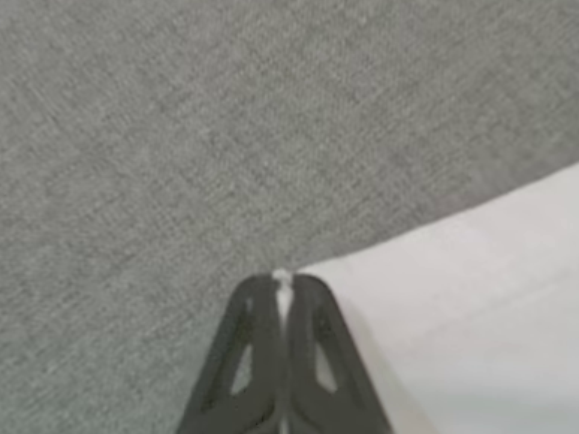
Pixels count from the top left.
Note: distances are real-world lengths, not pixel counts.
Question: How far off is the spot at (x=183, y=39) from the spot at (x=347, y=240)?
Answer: 5.1 centimeters.

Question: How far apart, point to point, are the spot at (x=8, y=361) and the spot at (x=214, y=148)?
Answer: 5.2 centimeters.

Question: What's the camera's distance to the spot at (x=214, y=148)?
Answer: 13.5 centimeters.

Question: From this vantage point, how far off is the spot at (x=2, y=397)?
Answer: 12.1 centimeters.

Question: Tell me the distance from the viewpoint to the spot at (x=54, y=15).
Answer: 14.7 centimeters.

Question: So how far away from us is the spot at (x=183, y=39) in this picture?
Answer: 14.3 centimeters.

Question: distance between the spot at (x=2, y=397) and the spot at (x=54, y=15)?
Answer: 7.5 centimeters.

